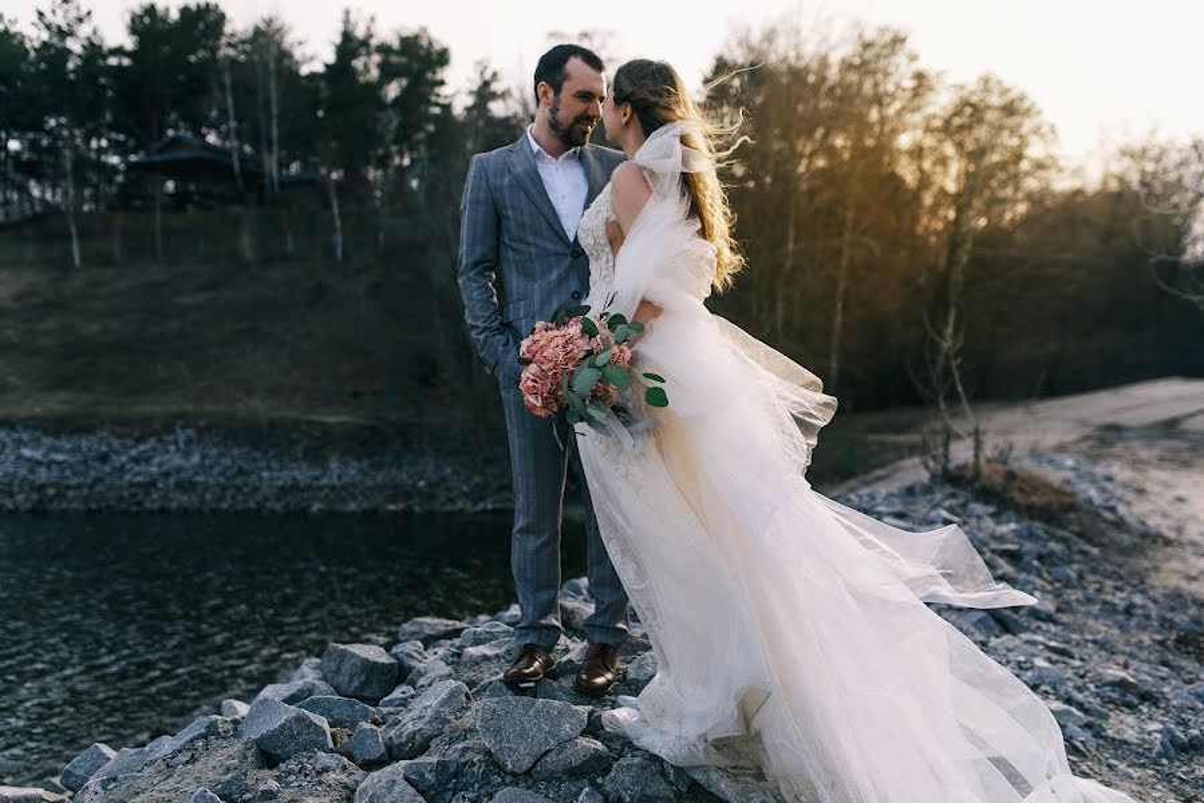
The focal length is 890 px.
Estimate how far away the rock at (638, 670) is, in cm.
379.3
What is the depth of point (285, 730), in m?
3.584
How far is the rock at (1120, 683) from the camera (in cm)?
534.4
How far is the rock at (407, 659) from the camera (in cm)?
526.6
